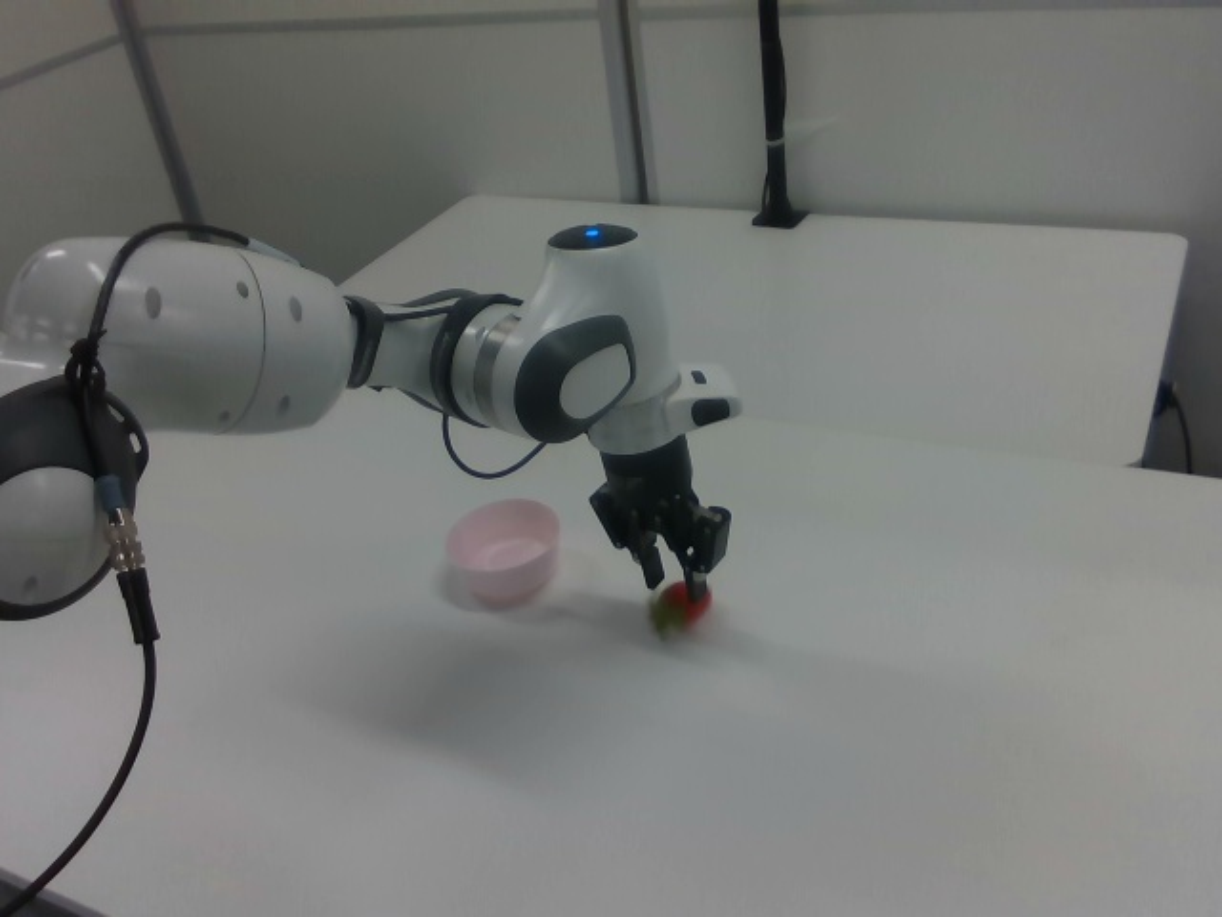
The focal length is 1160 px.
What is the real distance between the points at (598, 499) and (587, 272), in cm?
26.0
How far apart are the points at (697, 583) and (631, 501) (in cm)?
11.4
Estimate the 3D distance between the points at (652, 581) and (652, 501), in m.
0.129
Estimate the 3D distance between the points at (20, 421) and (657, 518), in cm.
56.0
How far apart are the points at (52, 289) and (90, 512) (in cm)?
12.6
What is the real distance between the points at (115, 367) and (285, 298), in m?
0.103
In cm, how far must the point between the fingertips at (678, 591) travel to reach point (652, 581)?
2.6
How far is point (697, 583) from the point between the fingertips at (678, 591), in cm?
3.9
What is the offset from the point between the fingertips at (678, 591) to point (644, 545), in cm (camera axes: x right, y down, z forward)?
-3.2, -4.3, -1.0
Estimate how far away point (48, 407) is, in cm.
54.6
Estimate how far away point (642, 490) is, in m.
0.963
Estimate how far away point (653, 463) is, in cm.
94.9
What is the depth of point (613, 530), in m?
1.054
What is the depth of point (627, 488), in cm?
96.7
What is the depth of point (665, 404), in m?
0.921
